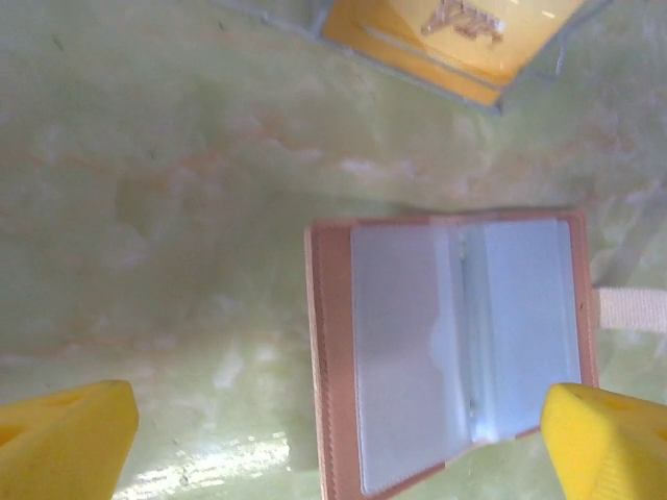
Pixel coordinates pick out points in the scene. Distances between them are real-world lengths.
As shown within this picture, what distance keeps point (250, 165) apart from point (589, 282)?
0.604 feet

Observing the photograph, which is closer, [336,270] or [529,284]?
[336,270]

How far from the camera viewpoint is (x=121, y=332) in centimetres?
13.4

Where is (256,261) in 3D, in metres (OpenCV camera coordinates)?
(-0.028, 0.005, 0.151)

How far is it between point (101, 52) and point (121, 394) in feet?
0.362

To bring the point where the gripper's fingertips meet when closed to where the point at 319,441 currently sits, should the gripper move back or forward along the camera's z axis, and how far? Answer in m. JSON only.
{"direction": "forward", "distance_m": 0.042}

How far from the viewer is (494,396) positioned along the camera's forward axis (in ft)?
0.602

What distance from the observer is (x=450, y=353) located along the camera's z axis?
173mm

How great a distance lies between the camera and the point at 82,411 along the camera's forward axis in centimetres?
7.5

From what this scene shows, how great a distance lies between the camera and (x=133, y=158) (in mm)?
136

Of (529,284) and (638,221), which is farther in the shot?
(638,221)

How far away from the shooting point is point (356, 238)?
15.1 centimetres

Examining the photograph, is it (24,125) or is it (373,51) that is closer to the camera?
(24,125)

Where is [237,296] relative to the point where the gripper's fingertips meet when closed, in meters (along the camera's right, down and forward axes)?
(-0.036, -0.013, 0.053)

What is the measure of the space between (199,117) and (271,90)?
0.029 m

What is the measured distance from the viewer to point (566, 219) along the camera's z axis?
0.688 ft

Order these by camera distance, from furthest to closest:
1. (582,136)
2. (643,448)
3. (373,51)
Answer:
1. (582,136)
2. (373,51)
3. (643,448)

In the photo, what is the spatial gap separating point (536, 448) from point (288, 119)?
19.6 centimetres

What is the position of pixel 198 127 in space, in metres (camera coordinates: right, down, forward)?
(-0.048, -0.043, 0.144)

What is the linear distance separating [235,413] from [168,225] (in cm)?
7.1

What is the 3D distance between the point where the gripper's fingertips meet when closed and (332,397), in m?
0.050

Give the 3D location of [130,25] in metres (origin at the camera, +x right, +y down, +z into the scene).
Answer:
(-0.068, -0.076, 0.137)

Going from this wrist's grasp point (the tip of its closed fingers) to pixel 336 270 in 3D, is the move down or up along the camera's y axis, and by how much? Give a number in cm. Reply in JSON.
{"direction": "up", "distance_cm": 2.2}

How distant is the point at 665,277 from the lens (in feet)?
0.801

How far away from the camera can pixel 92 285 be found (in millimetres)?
131

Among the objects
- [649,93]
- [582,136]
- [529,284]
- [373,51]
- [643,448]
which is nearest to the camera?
[643,448]

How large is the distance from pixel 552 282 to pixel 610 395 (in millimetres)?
133
